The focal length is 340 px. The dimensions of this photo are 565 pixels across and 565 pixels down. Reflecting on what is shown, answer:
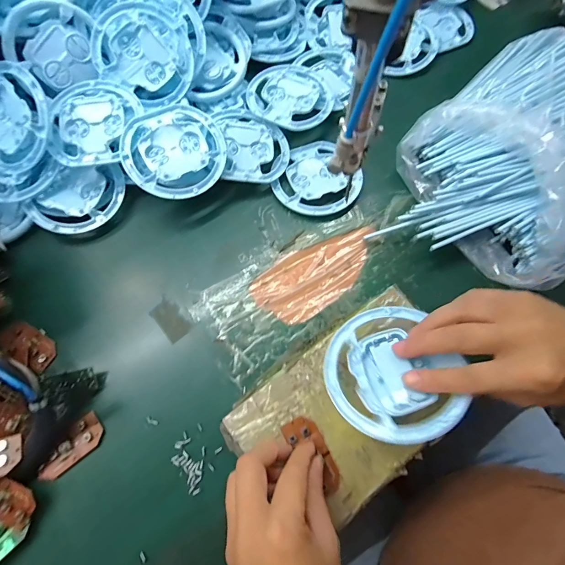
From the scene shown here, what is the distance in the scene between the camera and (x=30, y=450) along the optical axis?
11.38 inches

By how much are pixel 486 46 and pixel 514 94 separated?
21.8 centimetres

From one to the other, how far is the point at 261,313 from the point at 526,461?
34.6 centimetres

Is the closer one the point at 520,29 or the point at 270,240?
the point at 270,240

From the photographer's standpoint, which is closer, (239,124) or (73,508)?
(73,508)

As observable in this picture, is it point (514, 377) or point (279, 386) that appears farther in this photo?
point (279, 386)

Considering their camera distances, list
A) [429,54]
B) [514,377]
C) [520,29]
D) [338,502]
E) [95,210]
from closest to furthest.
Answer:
1. [514,377]
2. [338,502]
3. [95,210]
4. [429,54]
5. [520,29]

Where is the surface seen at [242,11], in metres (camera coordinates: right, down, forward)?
(-0.051, -0.344, 0.436)

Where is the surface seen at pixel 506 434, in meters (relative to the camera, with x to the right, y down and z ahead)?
(0.265, 0.180, 0.406)

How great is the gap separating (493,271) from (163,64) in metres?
0.421

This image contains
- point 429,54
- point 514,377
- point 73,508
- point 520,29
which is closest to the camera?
point 514,377

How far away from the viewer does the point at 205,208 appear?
421 mm

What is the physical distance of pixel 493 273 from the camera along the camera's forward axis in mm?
346

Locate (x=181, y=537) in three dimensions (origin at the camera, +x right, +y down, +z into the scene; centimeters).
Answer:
(-11.2, 28.5, 38.3)

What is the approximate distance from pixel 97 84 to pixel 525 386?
0.481 metres

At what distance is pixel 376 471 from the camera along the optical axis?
10.88 inches

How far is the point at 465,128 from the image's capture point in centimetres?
36.1

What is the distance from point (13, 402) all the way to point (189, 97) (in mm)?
369

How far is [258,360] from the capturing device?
1.084 ft

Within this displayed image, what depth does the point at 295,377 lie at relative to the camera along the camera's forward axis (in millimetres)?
304

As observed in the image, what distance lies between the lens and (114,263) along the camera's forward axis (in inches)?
15.46

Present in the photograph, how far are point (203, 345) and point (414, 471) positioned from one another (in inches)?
12.43

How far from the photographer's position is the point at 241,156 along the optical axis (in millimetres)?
393
